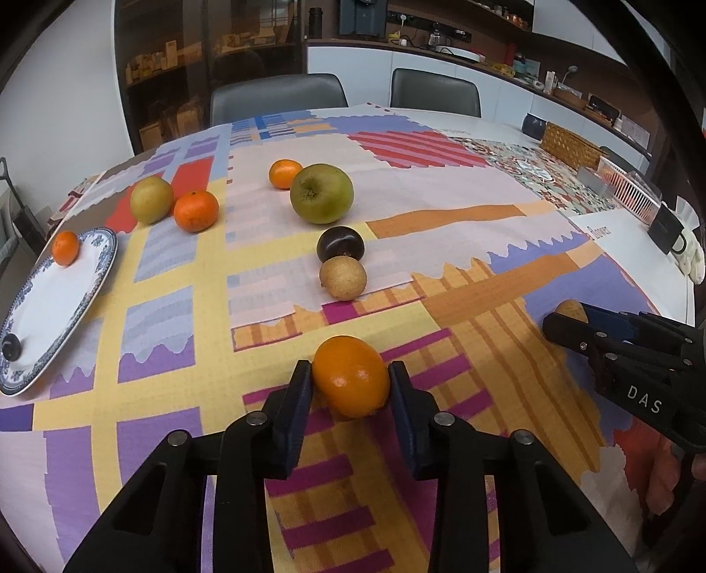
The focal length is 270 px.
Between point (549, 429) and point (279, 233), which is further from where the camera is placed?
point (279, 233)

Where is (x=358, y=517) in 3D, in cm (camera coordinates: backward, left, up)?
(-8.8, -0.4, -9.2)

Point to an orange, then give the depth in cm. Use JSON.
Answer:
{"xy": [352, 376], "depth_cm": 10.3}

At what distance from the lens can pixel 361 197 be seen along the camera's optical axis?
24.4cm

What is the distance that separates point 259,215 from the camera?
22.0 centimetres

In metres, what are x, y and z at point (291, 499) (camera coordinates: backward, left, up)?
(-0.092, 0.025, -0.085)

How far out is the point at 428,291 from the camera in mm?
170

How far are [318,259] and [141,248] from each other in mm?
173

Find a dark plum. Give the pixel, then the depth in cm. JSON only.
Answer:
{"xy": [341, 245], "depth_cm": 16.3}

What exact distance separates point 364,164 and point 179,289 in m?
0.248

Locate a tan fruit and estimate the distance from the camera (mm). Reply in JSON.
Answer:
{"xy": [343, 279], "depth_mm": 148}

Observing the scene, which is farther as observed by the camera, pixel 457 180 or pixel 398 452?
pixel 457 180

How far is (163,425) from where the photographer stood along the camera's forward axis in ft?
0.346

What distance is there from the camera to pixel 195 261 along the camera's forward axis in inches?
7.19

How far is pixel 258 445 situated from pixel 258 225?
0.182 metres

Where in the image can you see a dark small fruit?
(10, 346)

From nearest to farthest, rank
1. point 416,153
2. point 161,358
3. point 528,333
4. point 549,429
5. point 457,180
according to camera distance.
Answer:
point 549,429
point 161,358
point 528,333
point 457,180
point 416,153

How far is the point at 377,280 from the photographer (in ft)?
0.573

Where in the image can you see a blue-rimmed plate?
(88, 291)

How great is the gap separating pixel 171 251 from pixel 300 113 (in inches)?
20.63

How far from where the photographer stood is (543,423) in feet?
0.364

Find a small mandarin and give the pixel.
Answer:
[65,248]

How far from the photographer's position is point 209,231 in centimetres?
20.7
